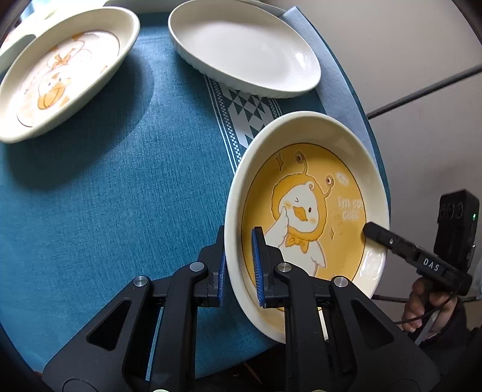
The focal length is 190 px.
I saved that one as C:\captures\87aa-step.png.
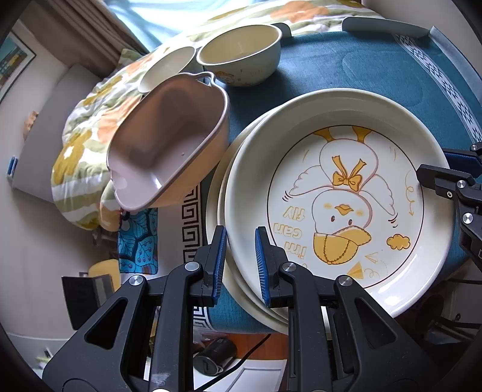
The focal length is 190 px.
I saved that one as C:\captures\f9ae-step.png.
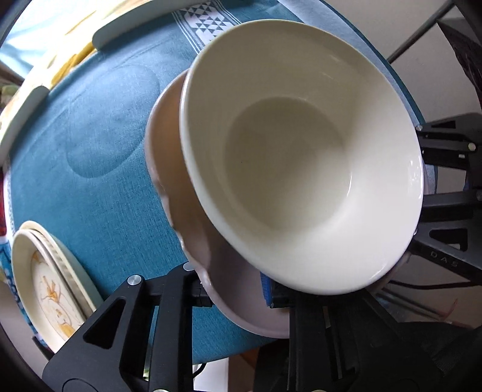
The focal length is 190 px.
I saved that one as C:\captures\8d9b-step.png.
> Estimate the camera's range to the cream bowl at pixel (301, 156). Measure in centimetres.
It's roughly 11.5 centimetres from the lens.
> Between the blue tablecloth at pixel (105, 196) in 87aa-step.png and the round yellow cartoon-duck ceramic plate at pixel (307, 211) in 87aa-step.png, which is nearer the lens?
The blue tablecloth, by the look of it.
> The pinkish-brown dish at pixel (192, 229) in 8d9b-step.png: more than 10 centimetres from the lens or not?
Nope.
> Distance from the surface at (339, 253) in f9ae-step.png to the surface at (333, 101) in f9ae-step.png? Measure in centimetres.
roughly 12.5 centimetres
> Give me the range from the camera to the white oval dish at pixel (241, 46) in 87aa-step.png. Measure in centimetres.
16.8 centimetres, roughly.
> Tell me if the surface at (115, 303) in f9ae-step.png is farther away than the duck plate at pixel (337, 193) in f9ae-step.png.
Nope.
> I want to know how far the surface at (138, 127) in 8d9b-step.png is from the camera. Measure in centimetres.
I'd say 13.5 centimetres.
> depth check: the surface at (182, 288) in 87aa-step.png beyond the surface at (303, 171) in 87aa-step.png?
Nope.
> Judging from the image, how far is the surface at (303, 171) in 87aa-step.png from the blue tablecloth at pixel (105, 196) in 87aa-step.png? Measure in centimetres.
Around 15.8 centimetres, point to point.
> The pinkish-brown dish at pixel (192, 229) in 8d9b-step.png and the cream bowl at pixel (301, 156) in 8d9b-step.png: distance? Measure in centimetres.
Roughly 8.1 centimetres.
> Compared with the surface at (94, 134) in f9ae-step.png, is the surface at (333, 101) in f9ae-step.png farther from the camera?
Nope.
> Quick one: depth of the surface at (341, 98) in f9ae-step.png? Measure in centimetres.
Depth: 12.9 centimetres.
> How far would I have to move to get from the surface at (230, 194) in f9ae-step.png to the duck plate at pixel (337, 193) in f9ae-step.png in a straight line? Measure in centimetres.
My estimate is 8.7 centimetres.
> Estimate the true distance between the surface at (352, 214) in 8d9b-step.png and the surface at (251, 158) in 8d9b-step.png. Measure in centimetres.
roughly 7.2 centimetres
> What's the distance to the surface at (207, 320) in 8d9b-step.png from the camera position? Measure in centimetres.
I'd estimate 12.0 centimetres.
